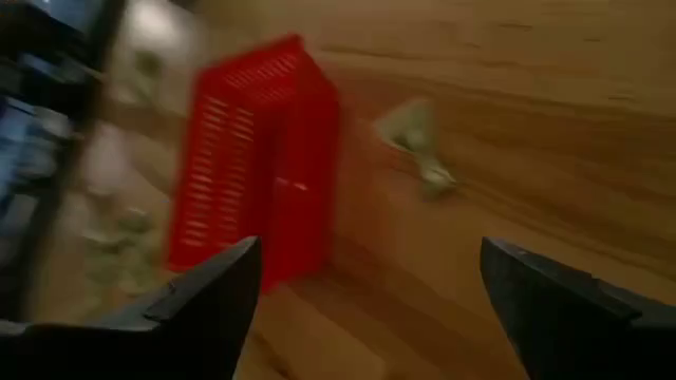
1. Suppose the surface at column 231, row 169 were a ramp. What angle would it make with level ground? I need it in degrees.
81
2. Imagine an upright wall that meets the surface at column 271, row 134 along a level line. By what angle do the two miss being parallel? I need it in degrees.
86
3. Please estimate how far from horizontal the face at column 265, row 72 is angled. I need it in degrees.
80
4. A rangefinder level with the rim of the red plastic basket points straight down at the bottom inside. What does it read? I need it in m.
0.054
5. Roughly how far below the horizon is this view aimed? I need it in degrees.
53
